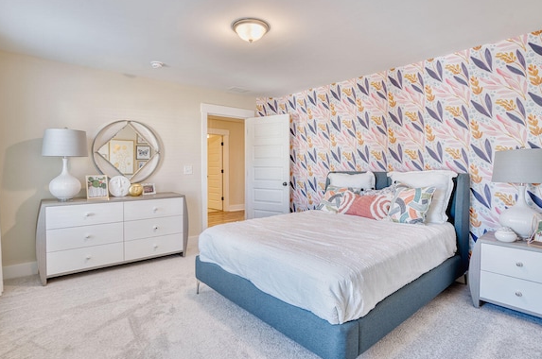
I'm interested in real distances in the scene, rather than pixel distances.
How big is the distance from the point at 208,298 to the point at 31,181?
2378mm

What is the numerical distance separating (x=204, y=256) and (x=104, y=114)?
2347 mm

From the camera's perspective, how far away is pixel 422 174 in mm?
3150

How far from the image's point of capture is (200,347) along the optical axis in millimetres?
1941

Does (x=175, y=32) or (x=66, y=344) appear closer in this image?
(x=66, y=344)

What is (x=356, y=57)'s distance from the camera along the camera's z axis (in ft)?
10.3

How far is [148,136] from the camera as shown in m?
3.98

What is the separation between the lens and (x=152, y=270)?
3344mm

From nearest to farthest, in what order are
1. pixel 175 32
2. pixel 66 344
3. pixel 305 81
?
pixel 66 344 → pixel 175 32 → pixel 305 81

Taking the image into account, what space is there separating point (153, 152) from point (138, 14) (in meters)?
2.08

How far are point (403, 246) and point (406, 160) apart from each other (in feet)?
5.41

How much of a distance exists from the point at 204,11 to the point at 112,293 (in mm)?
2583

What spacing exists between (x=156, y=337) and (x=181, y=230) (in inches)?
72.9

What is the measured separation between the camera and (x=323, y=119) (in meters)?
4.38

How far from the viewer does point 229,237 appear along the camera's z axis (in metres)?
2.39

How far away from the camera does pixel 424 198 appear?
2796 millimetres

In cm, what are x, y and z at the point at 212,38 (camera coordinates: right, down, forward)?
(-54, -130, 266)

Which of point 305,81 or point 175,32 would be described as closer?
point 175,32

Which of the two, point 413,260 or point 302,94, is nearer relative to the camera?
point 413,260

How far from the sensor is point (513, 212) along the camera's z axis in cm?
252

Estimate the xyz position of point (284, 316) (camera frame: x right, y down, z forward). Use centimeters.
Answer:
(8, 86, 186)

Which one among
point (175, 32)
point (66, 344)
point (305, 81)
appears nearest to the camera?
point (66, 344)

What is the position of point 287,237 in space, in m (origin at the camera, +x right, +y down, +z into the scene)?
(0.13, 0.46, 2.34)
